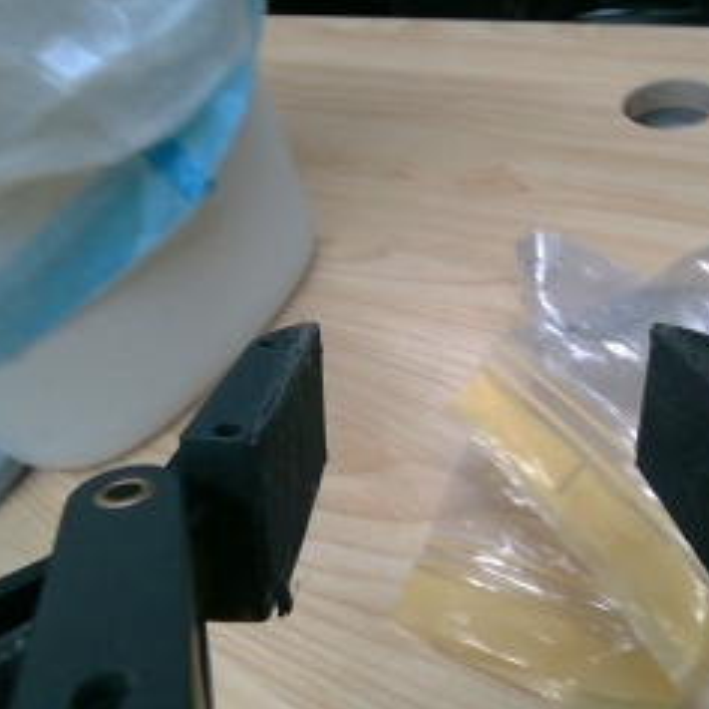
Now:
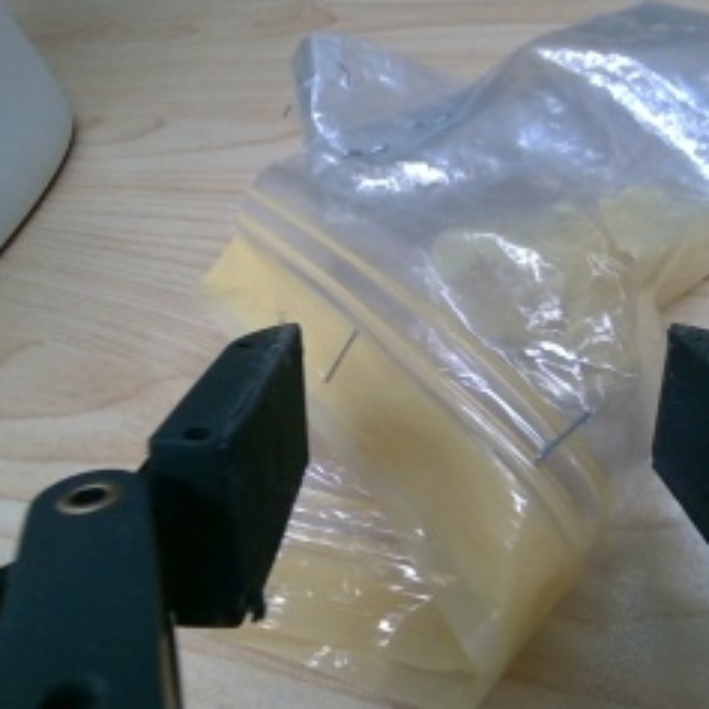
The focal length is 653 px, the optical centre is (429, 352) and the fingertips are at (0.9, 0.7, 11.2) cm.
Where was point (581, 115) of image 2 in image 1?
out of view
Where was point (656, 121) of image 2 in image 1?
out of view
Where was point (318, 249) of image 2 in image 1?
[550, 398]
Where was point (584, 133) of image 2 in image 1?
out of view
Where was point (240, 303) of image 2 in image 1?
[485, 424]
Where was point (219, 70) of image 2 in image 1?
[431, 215]
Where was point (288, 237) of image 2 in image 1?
[525, 383]
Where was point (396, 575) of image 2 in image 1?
[605, 630]
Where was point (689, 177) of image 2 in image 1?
out of view
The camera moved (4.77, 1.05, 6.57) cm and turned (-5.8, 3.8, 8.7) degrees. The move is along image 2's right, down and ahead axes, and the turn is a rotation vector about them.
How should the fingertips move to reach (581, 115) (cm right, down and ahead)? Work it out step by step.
In image 1: out of view, so can't triangulate
Depth ≈ 16.1 cm
Right of the camera = (x - centre x) * depth / focal length = (581 - 429) * 16.1 / 653 = 3.7 cm
Down from the camera = (y - centre y) * depth / focal length = (115 - 352) * 16.1 / 653 = -5.8 cm
Offset = (right, down, depth) - fingertips = (3.7, -5.8, 16.1) - (0.9, 0.7, 11.2) = (2.8, -6.5, 4.9) cm
Between the fingers? no
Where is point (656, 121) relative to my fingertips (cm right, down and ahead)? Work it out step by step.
In image 1: out of view, so can't triangulate
Depth ≈ 16.1 cm
Right of the camera = (x - centre x) * depth / focal length = (656 - 429) * 16.1 / 653 = 5.6 cm
Down from the camera = (y - centre y) * depth / focal length = (121 - 352) * 16.1 / 653 = -5.7 cm
Offset = (right, down, depth) - fingertips = (5.6, -5.7, 16.1) - (0.9, 0.7, 11.2) = (4.7, -6.4, 4.9) cm
Between the fingers? no
